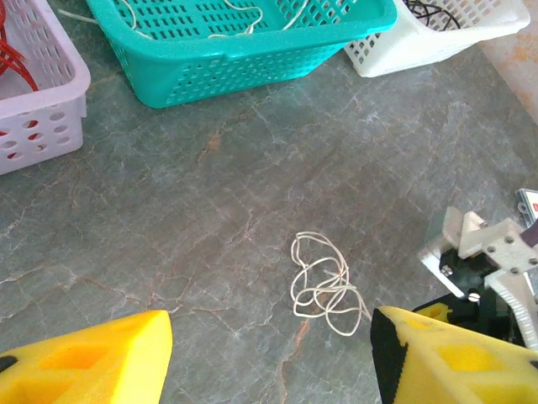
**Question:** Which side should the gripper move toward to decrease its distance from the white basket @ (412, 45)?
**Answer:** right

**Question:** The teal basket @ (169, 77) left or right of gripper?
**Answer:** left

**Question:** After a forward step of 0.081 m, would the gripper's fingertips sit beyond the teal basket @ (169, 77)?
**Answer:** no

